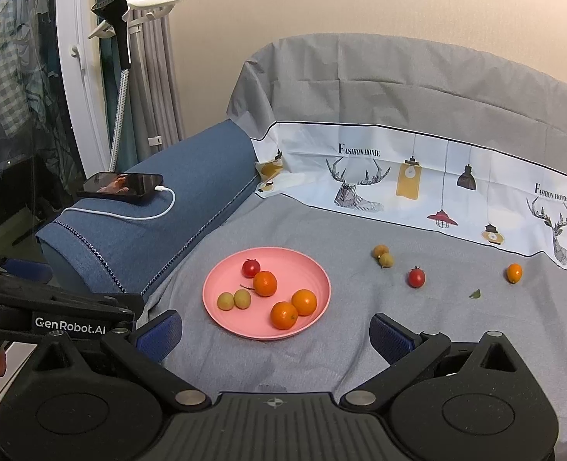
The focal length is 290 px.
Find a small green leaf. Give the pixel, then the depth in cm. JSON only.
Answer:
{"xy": [474, 294], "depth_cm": 43.4}

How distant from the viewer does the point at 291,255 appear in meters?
0.514

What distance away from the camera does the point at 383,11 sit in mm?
665

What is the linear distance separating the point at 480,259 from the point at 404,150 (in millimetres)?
348

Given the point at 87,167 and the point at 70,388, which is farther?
the point at 87,167

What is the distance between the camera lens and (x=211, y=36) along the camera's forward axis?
0.913 metres

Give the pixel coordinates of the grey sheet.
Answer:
[452, 335]

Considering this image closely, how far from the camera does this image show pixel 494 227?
1.930ft

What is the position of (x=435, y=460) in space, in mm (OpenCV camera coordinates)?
(27, 40, 33)

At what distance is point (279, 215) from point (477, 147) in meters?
0.574

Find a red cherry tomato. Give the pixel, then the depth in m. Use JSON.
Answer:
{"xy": [250, 268], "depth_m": 0.484}

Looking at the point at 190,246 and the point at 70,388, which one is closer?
the point at 70,388

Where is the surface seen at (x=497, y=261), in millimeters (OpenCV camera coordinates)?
(464, 58, 498)

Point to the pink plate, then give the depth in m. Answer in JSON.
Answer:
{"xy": [264, 327], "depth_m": 0.402}

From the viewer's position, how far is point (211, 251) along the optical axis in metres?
0.525

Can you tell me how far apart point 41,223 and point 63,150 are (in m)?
0.650

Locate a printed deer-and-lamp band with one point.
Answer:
(415,180)

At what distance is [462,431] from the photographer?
0.039 meters

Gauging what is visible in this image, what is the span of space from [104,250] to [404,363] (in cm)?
40.1

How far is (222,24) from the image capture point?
2.867 ft

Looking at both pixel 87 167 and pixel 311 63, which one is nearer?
pixel 311 63

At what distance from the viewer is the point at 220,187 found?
24.34 inches

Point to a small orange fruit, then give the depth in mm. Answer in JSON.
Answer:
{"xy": [514, 273], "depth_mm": 440}
